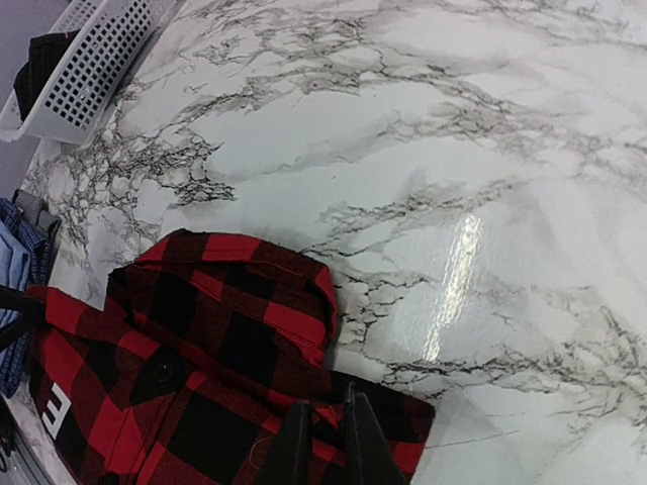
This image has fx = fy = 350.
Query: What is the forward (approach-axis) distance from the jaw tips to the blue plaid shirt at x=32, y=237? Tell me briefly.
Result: About 23.5 cm.
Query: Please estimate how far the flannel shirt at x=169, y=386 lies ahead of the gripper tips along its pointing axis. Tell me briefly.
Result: Roughly 5.4 cm.
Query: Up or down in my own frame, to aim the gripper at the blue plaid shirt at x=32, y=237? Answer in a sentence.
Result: It's down in the gripper's frame.
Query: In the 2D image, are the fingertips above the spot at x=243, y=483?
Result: Yes.
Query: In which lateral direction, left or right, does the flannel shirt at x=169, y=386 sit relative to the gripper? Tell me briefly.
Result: Left, I think.
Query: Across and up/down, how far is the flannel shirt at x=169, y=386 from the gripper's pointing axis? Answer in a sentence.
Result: Move the gripper 8.0 cm to the left and 5.7 cm down.
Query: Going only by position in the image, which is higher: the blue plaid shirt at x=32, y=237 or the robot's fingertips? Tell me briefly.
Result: In the image, the blue plaid shirt at x=32, y=237 appears higher than the robot's fingertips.
